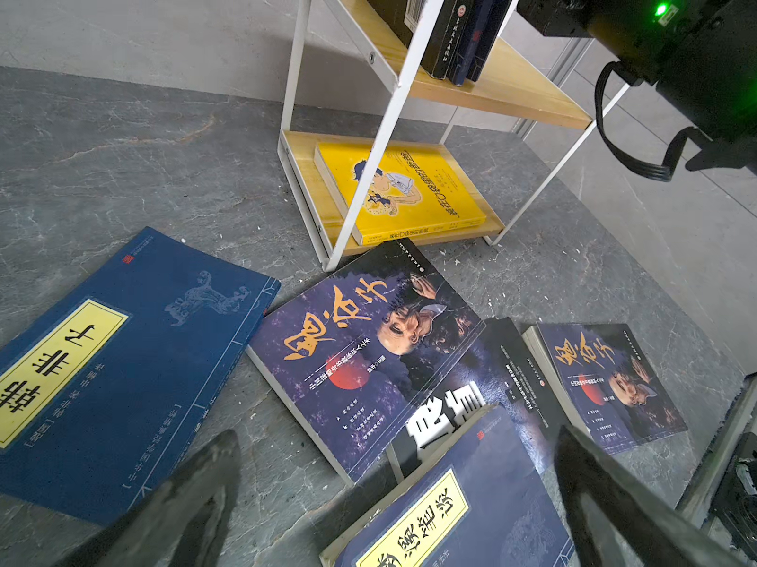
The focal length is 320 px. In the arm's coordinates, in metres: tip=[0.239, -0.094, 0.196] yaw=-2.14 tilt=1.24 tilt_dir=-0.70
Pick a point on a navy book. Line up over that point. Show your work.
Navy book: at (76, 416)
Going straight down, the gripper lands at: (307, 528)
Error right in the image ≈ -0.158 m
Error up in the image ≈ 0.047 m
Image right, in the arm's axes = (cos(yaw), sin(yaw)) = (cos(-2.14), sin(-2.14)) = (-0.539, -0.842)
Image up, in the arm's axes = (-sin(yaw), cos(yaw)) = (0.842, -0.539)
Move = error right × image right + error up × image up = -0.158 × (-0.539, -0.842) + 0.047 × (0.842, -0.539) = (0.125, 0.108) m
New position = tip + move = (0.239, -0.094) + (0.125, 0.108) = (0.364, 0.014) m
Distance to move = √(0.125² + 0.108²) = 0.165 m
Already lined up (within 0.02 m)? 0.165 ≥ 0.02, so no
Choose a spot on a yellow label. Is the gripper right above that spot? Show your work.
Yellow label: at (48, 359)
Going straight down, the gripper lands at: (307, 528)
Error right in the image ≈ -0.191 m
Error up in the image ≈ 0.077 m
Image right, in the arm's axes = (cos(yaw), sin(yaw)) = (cos(-2.14), sin(-2.14)) = (-0.539, -0.842)
Image up, in the arm's axes = (-sin(yaw), cos(yaw)) = (0.842, -0.539)
Move = error right × image right + error up × image up = -0.191 × (-0.539, -0.842) + 0.077 × (0.842, -0.539) = (0.168, 0.119) m
New position = tip + move = (0.239, -0.094) + (0.168, 0.119) = (0.407, 0.025) m
Distance to move = √(0.168² + 0.119²) = 0.206 m
Lined up (within 0.02 m)? 0.206 ≥ 0.02, so no
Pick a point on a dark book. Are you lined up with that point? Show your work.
Dark book: at (354, 351)
Going straight down, the gripper lands at: (307, 528)
Error right in the image ≈ 0.015 m
Error up in the image ≈ 0.118 m
Image right, in the arm's axes = (cos(yaw), sin(yaw)) = (cos(-2.14), sin(-2.14)) = (-0.539, -0.842)
Image up, in the arm's axes = (-sin(yaw), cos(yaw)) = (0.842, -0.539)
Move = error right × image right + error up × image up = 0.015 × (-0.539, -0.842) + 0.118 × (0.842, -0.539) = (0.091, -0.076) m
New position = tip + move = (0.239, -0.094) + (0.091, -0.076) = (0.330, -0.170) m
Distance to move = √(0.091² + (-0.076)²) = 0.119 m
Lined up (within 0.02 m)? 0.119 ≥ 0.02, so no
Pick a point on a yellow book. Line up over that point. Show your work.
Yellow book: at (417, 199)
Going straight down, the gripper lands at: (307, 528)
Error right in the image ≈ 0.073 m
Error up in the image ≈ 0.324 m
Image right, in the arm's axes = (cos(yaw), sin(yaw)) = (cos(-2.14), sin(-2.14)) = (-0.539, -0.842)
Image up, in the arm's axes = (-sin(yaw), cos(yaw)) = (0.842, -0.539)
Move = error right × image right + error up × image up = 0.073 × (-0.539, -0.842) + 0.324 × (0.842, -0.539) = (0.233, -0.236) m
New position = tip + move = (0.239, -0.094) + (0.233, -0.236) = (0.472, -0.330) m
Distance to move = √(0.233² + (-0.236)²) = 0.332 m
Already lined up (within 0.02 m)? 0.332 ≥ 0.02, so no
